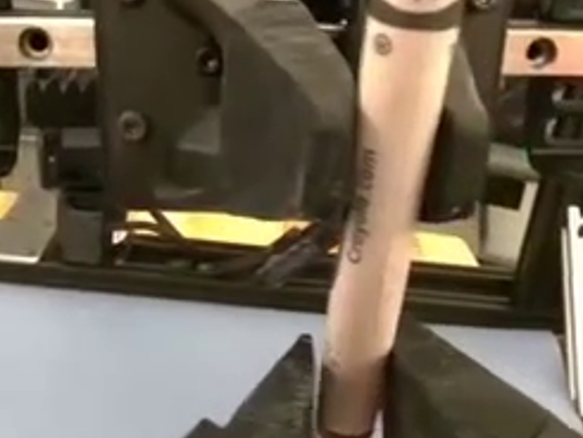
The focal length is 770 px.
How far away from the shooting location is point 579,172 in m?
0.180

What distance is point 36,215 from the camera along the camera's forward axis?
65.1 cm

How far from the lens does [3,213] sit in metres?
0.664

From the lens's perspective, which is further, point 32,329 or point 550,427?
point 32,329

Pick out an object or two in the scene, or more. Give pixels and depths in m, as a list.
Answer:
- grey-white crayon (400,91): 0.080 m

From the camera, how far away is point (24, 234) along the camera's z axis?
61.8 cm

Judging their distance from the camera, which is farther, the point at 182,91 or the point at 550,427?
the point at 182,91

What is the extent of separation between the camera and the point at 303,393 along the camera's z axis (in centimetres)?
8.0

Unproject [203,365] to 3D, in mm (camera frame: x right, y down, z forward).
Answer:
(-60, 99, 519)

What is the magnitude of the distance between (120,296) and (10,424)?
0.162 meters

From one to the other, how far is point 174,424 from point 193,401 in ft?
0.083

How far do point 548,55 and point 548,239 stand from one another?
0.465 m

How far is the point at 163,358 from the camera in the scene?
521mm

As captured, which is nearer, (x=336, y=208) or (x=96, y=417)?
(x=336, y=208)

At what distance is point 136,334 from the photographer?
1.776 feet

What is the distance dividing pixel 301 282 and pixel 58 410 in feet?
0.744

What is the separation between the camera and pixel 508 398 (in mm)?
80

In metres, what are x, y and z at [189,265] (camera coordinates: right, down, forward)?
(-0.083, 0.037, 0.615)
